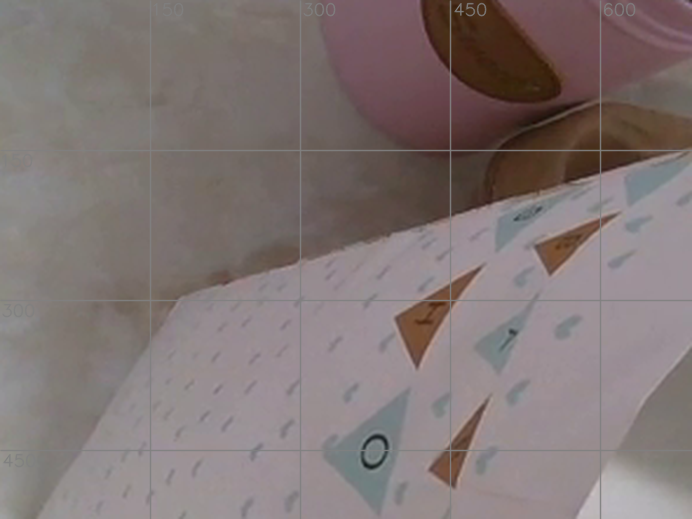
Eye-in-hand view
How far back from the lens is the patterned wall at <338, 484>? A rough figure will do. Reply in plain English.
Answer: From the look of it, the patterned wall at <338, 484> is 0.14 m from the camera.
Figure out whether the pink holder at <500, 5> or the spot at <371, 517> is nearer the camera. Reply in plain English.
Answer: Of the spot at <371, 517> and the pink holder at <500, 5>, the shallower in depth is the spot at <371, 517>.
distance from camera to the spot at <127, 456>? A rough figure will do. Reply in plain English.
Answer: Along the camera's viewing axis, the spot at <127, 456> is 0.26 m out.
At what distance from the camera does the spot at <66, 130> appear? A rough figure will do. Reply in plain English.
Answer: The distance from the camera to the spot at <66, 130> comes out to 0.33 m.
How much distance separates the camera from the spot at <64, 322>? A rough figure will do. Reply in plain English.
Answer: The spot at <64, 322> appears at a camera distance of 0.32 m.
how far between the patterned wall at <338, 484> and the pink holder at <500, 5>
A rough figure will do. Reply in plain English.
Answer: The distance separating the patterned wall at <338, 484> and the pink holder at <500, 5> is roughly 0.19 m.
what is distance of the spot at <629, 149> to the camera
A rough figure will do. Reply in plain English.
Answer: The picture puts the spot at <629, 149> at a depth of 0.34 m.
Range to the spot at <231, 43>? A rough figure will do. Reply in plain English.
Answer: The spot at <231, 43> is at a depth of 0.36 m.
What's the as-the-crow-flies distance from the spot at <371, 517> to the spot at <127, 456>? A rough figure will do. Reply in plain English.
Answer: The 3D distance between the spot at <371, 517> and the spot at <127, 456> comes to 0.14 m.
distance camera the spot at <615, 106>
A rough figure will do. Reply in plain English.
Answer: From where the picture was taken, the spot at <615, 106> is about 0.33 m away.
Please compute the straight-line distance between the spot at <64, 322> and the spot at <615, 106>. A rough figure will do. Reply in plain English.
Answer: Measured point to point, the spot at <64, 322> and the spot at <615, 106> are 0.21 m apart.
